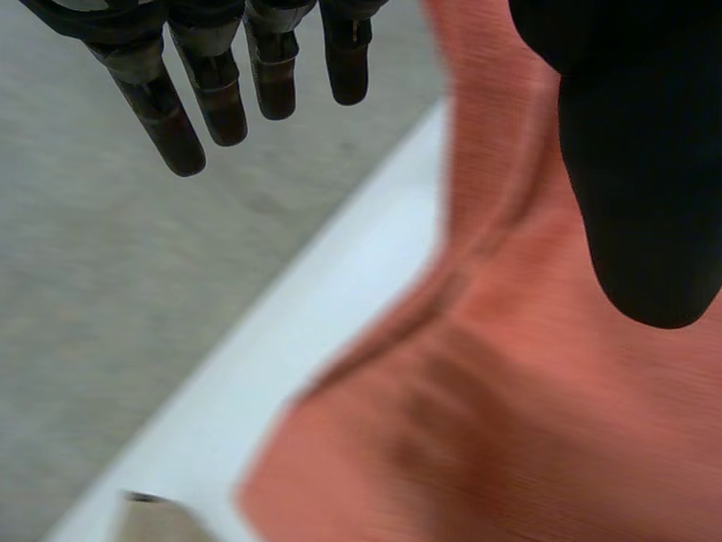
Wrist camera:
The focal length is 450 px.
what is distance of pixel (182, 511) to the camera
Report lengths in cm.
35.6 cm
Is pixel (118, 254) less than 40 cm out from the lens? Reply YES or NO.
NO
Is pixel (309, 252) further back in the scene than pixel (40, 241)? Reply YES or NO.
YES
how far away is pixel (40, 241) from pixel (240, 182)
Report lengths in cm.
28.1 cm
How far are pixel (118, 254) and pixel (42, 37) from each other in cm?
29.2 cm
